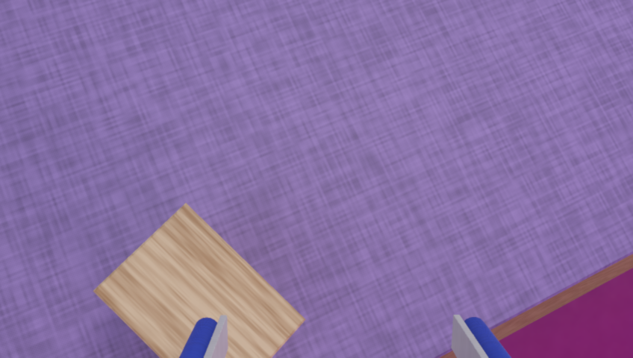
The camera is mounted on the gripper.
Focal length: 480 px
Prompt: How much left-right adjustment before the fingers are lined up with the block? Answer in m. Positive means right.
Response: -0.055

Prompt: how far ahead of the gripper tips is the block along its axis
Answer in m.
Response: 0.040

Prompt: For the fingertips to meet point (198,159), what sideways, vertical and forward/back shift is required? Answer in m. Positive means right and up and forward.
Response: [-0.075, +0.037, +0.136]

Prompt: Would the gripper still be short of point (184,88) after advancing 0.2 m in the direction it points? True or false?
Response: False.

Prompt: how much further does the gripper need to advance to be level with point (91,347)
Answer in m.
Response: 0.092

